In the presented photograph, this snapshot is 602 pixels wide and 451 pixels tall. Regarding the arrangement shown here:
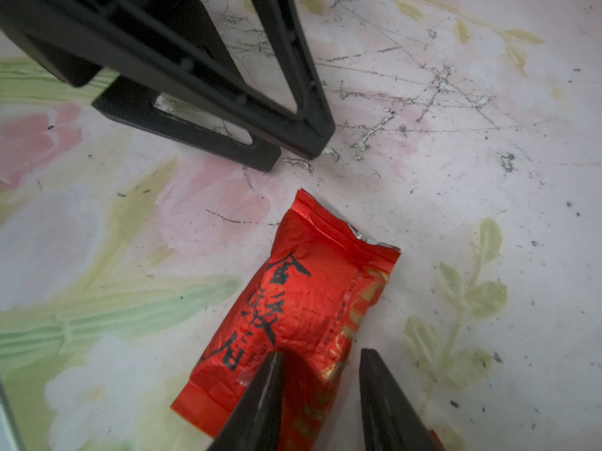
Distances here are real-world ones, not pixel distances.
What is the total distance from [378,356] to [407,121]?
13.5 cm

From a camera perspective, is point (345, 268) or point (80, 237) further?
point (80, 237)

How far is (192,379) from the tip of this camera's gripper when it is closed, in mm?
51

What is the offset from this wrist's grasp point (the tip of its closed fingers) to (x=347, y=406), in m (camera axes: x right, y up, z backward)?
(0.013, -0.025, -0.015)

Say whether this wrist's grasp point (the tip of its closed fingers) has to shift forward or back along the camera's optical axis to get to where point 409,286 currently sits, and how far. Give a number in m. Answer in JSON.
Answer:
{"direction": "forward", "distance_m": 0.029}

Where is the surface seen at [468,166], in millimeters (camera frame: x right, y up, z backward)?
(102, 34, -145)

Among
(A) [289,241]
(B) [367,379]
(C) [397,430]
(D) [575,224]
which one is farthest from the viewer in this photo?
(D) [575,224]

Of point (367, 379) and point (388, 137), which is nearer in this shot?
point (367, 379)

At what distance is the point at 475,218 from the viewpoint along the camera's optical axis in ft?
0.44

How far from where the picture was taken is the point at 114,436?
0.377 feet

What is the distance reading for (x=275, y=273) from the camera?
0.334 feet

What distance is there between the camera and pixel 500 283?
0.402 feet

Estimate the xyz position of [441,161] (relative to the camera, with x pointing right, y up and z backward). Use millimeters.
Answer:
(86, 37, -147)

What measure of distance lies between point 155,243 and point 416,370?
144 millimetres

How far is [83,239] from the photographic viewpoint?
0.478ft

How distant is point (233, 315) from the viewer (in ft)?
0.34

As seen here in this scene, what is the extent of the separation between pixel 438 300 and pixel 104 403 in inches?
6.28

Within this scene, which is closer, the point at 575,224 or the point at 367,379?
the point at 367,379

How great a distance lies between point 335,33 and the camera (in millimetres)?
188

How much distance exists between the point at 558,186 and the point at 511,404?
11.6 centimetres

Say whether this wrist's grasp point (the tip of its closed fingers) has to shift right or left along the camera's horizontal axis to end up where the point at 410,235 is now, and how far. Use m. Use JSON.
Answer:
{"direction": "right", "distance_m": 0.052}

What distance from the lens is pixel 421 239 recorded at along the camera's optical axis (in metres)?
0.13

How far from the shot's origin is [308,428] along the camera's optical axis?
3.68 inches

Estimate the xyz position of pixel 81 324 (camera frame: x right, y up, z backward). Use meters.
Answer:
(-0.105, -0.045, -0.131)

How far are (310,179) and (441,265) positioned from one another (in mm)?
84

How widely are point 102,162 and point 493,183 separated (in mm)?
235

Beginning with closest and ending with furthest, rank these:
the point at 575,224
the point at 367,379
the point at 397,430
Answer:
1. the point at 397,430
2. the point at 367,379
3. the point at 575,224
